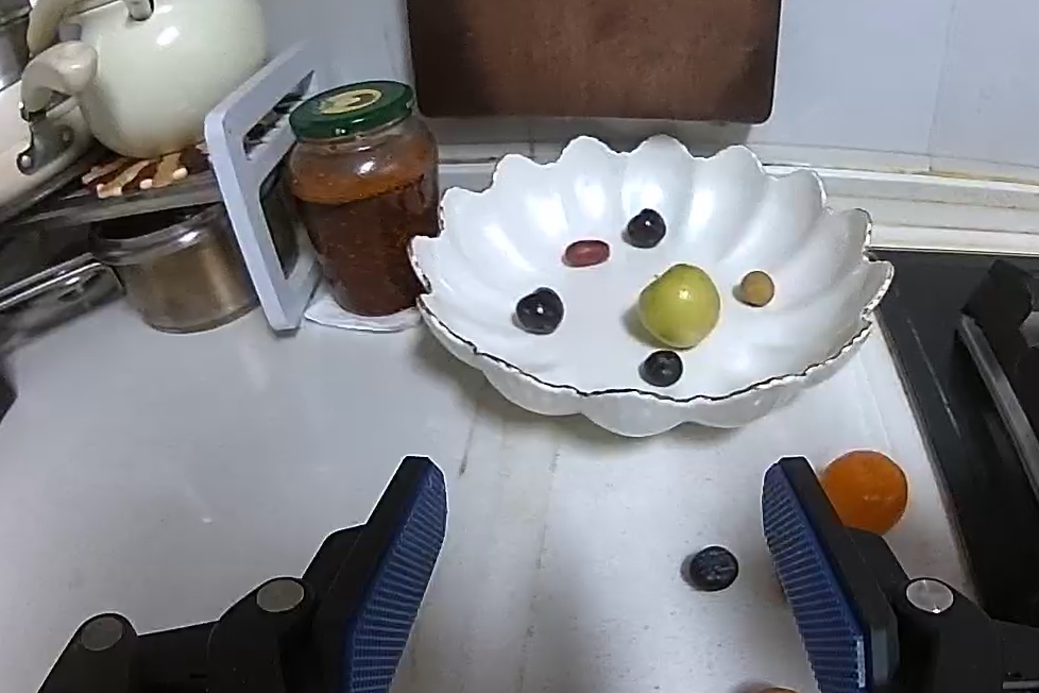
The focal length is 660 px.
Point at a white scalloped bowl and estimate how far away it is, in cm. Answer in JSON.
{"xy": [780, 216], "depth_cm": 46.2}
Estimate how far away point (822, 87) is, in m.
0.48
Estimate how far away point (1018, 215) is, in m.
0.51
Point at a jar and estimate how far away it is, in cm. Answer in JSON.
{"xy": [363, 202], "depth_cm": 38.0}
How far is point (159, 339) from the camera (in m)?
0.43
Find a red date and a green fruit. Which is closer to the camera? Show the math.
Red date: at (584, 254), depth ≈ 46.2 cm
Green fruit: at (679, 305), depth ≈ 37.0 cm
Depths: 37.0 < 46.2
Closer to the camera: green fruit
